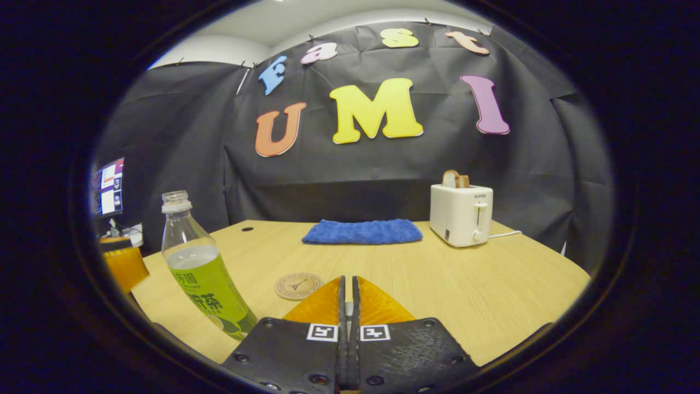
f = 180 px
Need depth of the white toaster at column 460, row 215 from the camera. 34.9 cm
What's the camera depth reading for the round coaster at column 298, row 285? 26.0 cm
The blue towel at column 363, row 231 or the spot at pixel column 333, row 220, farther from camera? the spot at pixel column 333, row 220
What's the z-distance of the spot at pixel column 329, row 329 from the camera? 6.3 cm
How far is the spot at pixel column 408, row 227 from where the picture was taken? 51.3 cm
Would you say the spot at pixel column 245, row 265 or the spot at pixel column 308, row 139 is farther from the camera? the spot at pixel column 308, row 139
